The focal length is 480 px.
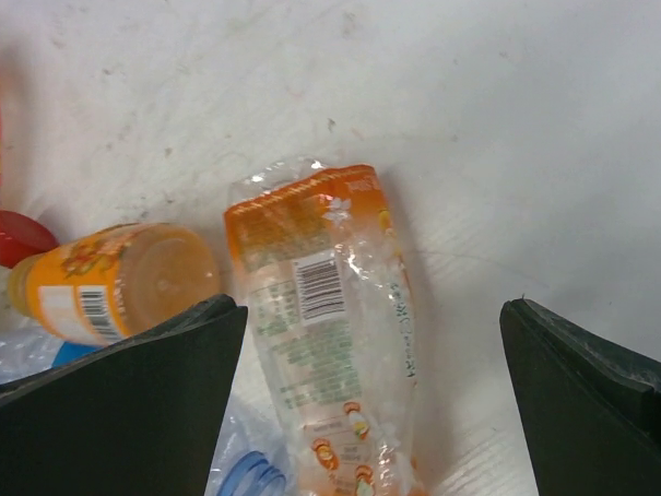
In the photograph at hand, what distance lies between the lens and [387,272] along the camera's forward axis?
213 millimetres

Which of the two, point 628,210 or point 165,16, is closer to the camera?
point 628,210

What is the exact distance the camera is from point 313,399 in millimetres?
212

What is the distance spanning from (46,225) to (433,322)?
262mm

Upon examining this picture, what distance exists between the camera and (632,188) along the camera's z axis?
202 millimetres

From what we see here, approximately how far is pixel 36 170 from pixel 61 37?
9.1cm

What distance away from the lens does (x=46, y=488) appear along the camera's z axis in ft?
0.218

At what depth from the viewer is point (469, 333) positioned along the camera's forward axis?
0.227m

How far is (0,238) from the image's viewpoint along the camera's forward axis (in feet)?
0.961

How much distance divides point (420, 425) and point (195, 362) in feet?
0.514

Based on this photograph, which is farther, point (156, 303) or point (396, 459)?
point (156, 303)

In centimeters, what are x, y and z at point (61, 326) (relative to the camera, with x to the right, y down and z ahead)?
(-13.1, 3.8, 24.6)

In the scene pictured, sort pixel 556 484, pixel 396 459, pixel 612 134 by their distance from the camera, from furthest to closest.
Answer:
pixel 612 134, pixel 396 459, pixel 556 484

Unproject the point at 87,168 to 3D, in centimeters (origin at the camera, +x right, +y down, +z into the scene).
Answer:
(-15.5, -5.1, 32.1)

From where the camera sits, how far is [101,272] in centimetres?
22.4

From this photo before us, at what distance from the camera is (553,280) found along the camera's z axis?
21.4 cm

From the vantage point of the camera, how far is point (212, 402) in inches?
5.00

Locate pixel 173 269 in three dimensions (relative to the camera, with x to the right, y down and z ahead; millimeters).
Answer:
(-77, 11, 243)

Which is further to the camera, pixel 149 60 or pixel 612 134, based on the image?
pixel 149 60

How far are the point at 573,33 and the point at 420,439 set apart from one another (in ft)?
0.698

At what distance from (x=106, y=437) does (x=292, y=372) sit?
0.470ft

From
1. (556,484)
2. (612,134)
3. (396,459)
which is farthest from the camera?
(612,134)

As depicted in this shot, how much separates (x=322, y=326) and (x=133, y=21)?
238 millimetres
